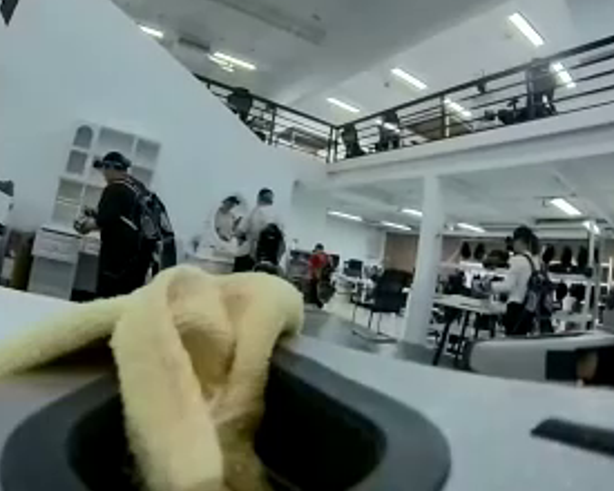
Okay, the spot at pixel (465, 166) versus the spot at pixel (16, 50): which one's closer to the camera? Answer: The spot at pixel (16, 50)
Of the spot at pixel (94, 108) and the spot at pixel (193, 166), which lies nearer to the camera? Answer: The spot at pixel (94, 108)
Tell me the distance from the viewpoint to the spot at pixel (487, 54). Give it in feet. Answer: Approx. 21.5 feet
For the spot at pixel (273, 5) and the spot at pixel (7, 159), how much farther from the camera is the first in feet? Answer: Approx. 12.2 feet
The spot at pixel (273, 5) to the spot at pixel (465, 166), how far in feet? Answer: Approx. 17.0 feet
